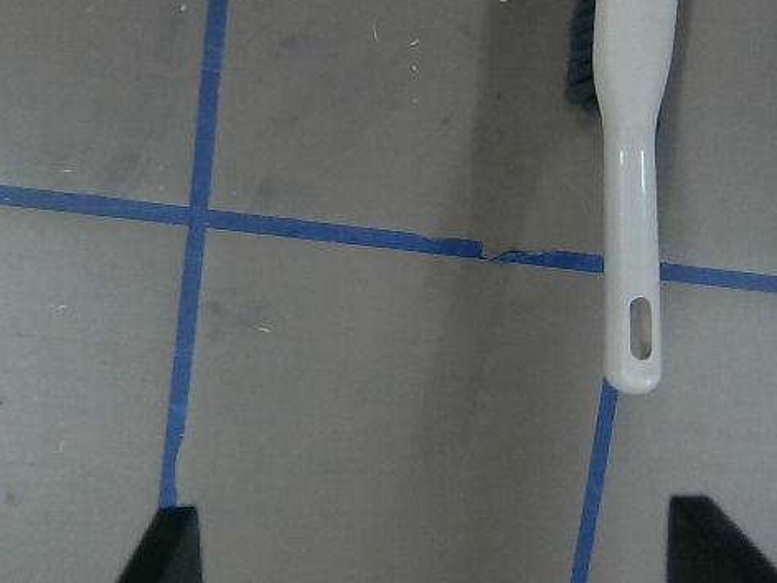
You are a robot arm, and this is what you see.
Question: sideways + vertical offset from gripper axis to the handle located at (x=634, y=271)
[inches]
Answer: 4.1 in right, 1.0 in up

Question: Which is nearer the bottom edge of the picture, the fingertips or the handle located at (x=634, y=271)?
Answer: the fingertips

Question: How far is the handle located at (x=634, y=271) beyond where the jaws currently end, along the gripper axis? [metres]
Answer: 0.190 m

